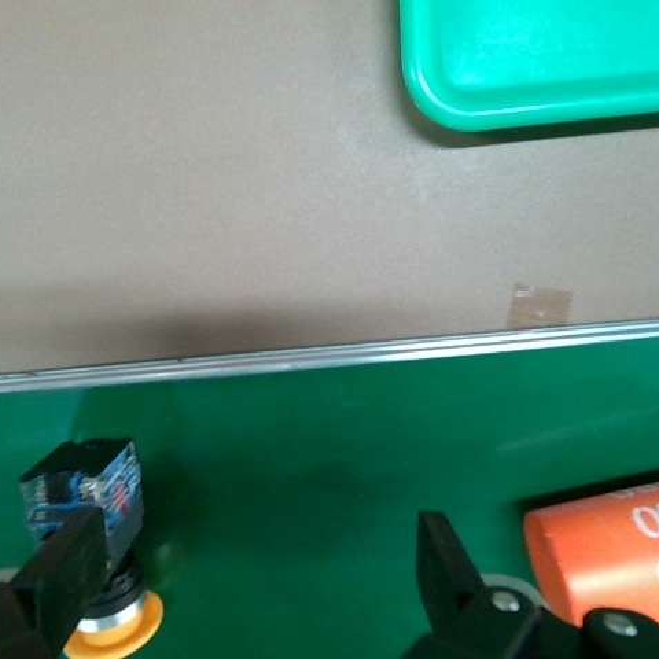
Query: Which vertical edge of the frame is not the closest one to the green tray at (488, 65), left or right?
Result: Left
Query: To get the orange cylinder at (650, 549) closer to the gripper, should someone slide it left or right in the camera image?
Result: Left
